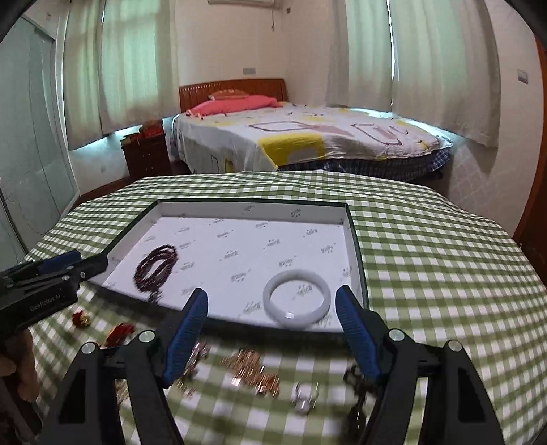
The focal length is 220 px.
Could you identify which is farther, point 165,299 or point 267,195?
point 267,195

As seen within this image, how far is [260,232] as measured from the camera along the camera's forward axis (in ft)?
1.059

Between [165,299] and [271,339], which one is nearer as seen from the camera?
[271,339]

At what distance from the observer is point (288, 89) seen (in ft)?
8.401

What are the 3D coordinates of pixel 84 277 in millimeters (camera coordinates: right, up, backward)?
(-159, -43, -131)

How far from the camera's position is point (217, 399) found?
13.1cm

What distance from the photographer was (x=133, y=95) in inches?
67.49

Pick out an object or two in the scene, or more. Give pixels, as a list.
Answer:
- bangle (296,304)
- tray (343,218)

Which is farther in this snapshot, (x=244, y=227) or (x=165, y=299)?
(x=244, y=227)

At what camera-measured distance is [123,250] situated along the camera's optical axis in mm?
283

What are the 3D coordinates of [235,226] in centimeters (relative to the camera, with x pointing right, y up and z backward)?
(-5.9, -0.6, -33.8)

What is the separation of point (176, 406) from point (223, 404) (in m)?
0.041

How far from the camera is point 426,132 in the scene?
1148 mm

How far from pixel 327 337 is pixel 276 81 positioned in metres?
3.050

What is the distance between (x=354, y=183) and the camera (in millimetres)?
522

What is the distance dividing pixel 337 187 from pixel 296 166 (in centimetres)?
18.6

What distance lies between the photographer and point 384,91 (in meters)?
1.396

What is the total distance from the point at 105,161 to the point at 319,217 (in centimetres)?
260.0
